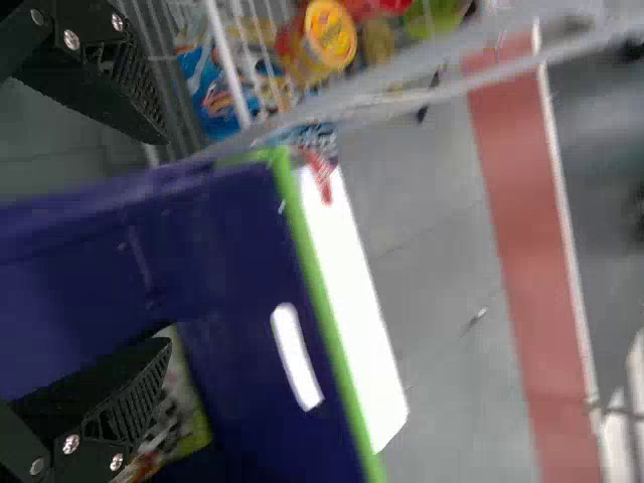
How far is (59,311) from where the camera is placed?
461mm

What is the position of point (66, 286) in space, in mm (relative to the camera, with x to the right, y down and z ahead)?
(-309, 56, 468)

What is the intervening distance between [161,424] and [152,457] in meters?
0.037

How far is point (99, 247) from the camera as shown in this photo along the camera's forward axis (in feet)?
1.629

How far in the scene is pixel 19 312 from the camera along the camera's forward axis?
0.434m

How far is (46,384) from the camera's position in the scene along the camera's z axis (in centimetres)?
44.7

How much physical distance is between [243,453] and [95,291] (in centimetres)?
27.9

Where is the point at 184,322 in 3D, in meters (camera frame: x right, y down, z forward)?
(-0.179, 0.105, 0.499)

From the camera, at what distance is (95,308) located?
1.599ft

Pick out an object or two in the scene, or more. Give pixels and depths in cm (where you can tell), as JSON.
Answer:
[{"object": "crate", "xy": [252, 353]}, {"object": "snack bag", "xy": [192, 401], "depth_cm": 51.8}]

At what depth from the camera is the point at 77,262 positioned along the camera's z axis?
1.567 ft

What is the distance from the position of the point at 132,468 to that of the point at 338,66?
51.3 cm

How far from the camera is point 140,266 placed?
528 millimetres

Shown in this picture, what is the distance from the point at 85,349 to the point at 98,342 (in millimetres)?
16

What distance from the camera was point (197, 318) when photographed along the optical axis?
0.470 m
